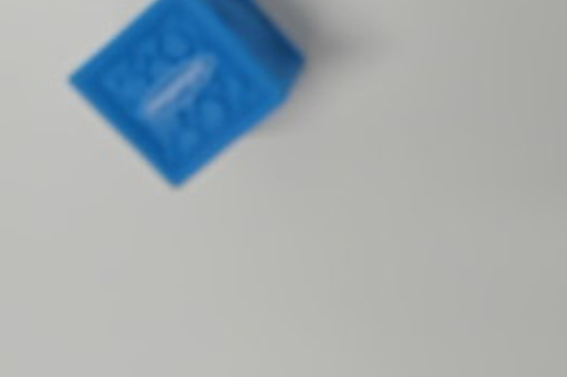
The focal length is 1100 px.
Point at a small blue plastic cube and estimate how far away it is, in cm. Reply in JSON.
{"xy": [201, 66], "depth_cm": 37.3}
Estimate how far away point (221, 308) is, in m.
0.452
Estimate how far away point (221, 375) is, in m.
0.461
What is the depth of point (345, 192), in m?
0.436
